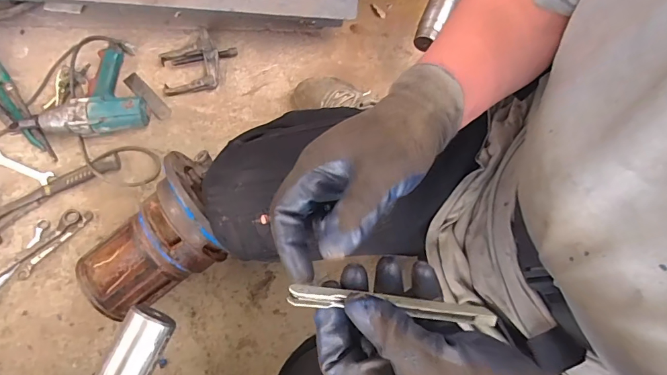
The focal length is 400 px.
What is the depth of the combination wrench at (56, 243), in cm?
86.9
